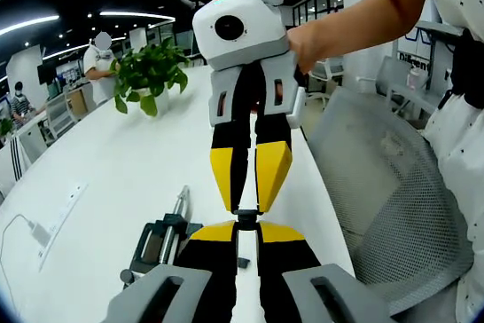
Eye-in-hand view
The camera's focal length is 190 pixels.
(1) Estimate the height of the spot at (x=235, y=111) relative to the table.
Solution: 19.9 centimetres.
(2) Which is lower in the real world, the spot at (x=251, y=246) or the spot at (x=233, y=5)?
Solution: The spot at (x=251, y=246).
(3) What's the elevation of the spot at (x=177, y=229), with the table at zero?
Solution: 3.2 centimetres.
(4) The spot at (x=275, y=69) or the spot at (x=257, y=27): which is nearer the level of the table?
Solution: The spot at (x=275, y=69).
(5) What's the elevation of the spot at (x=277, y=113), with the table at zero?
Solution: 20.4 centimetres.
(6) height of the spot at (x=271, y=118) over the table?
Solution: 20.1 centimetres.
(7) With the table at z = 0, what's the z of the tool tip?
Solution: 14.8 centimetres.
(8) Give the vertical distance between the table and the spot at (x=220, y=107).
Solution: 20.1 centimetres.
